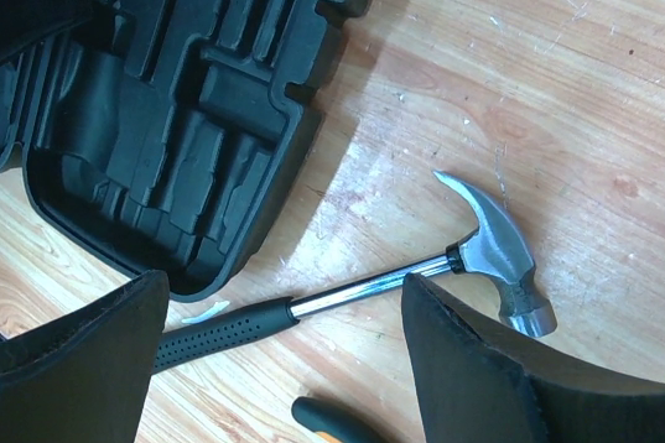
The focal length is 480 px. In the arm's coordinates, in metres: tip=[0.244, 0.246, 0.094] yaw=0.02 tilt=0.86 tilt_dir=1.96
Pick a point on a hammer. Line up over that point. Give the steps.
Hammer: pixel (495, 253)
Spot straight below the gripper: (357, 251)
Error right in the image ≈ 0.060 m
Error up in the image ≈ 0.005 m
Image right, in the arm's axes = (cos(yaw), sin(yaw)) = (cos(0.02), sin(0.02)) = (1.000, 0.020)
Image up, in the arm's axes = (-sin(yaw), cos(yaw)) = (-0.020, 1.000)
Move = error right × image right + error up × image up = 0.060 × (1.000, 0.020) + 0.005 × (-0.020, 1.000) = (0.060, 0.006) m
New position = tip + move = (0.244, 0.246) + (0.060, 0.006) = (0.304, 0.252) m
Distance to move = √(0.060² + 0.006²) = 0.060 m
Lined up before moving (within 0.02 m)? 0.060 ≥ 0.02, so no
